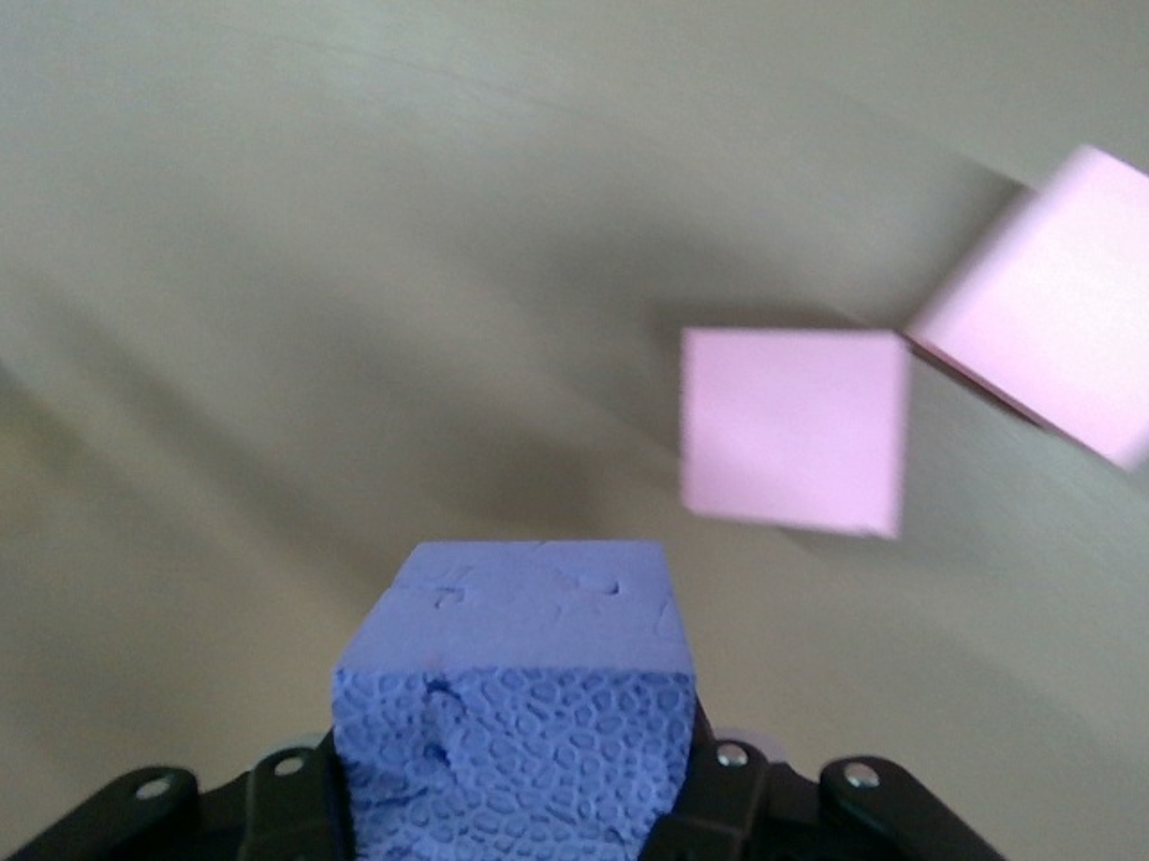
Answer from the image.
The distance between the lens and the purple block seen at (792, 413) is 20.9cm.
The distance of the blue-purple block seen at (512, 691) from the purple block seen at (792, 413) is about 13.0cm.
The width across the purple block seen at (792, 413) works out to 6.5cm.
